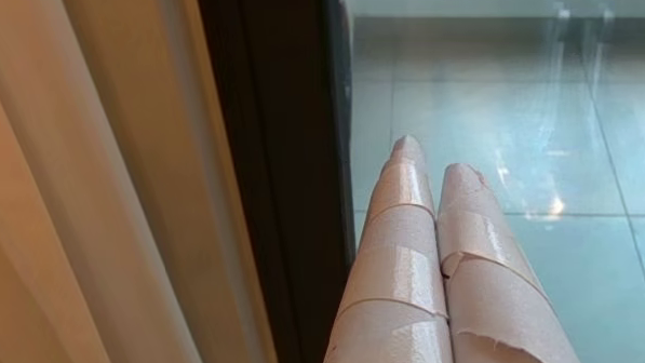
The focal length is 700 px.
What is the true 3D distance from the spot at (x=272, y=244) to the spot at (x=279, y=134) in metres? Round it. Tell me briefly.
Somewhere around 0.15 meters.

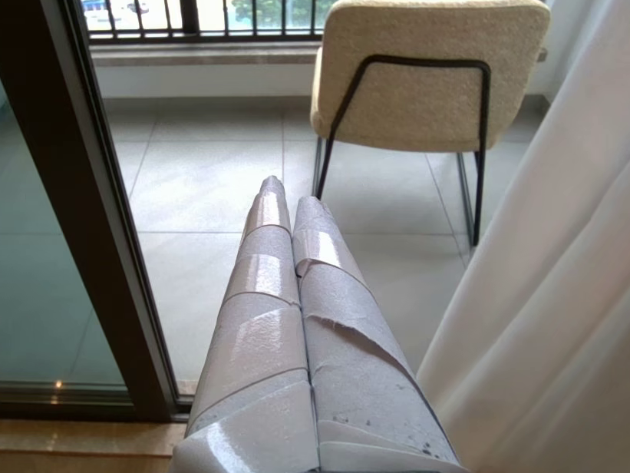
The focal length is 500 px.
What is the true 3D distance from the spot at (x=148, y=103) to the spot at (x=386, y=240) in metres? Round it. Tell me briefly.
Somewhere around 1.37 meters.

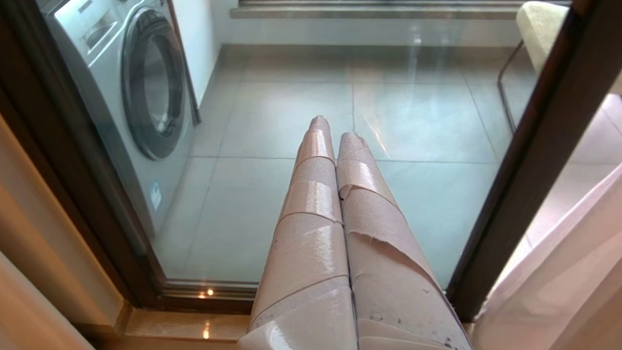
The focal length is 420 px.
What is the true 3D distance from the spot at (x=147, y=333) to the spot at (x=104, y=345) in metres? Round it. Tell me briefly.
Somewhere around 0.12 meters.

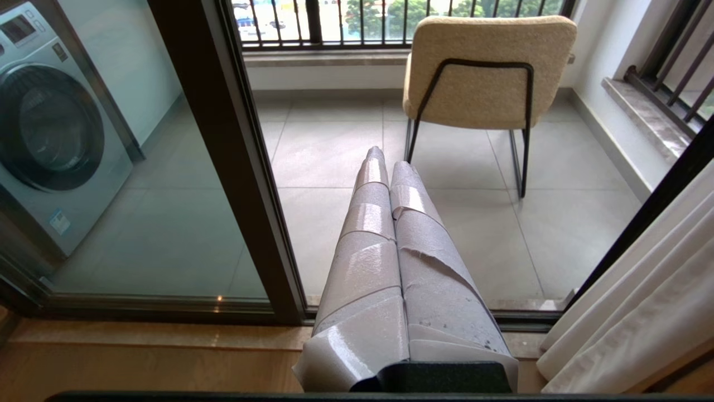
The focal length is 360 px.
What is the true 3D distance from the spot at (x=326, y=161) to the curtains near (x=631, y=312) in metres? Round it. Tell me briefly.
Somewhere around 1.48 meters.

